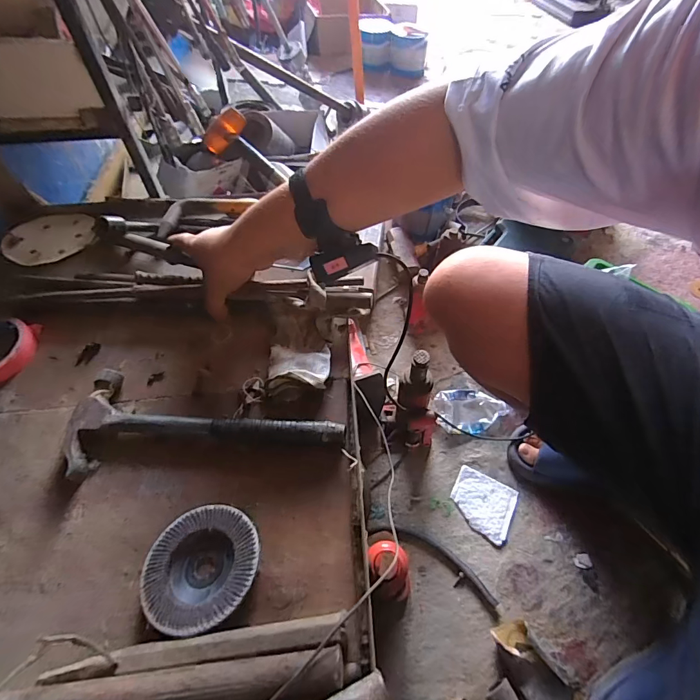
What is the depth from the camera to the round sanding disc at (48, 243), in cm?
59.5
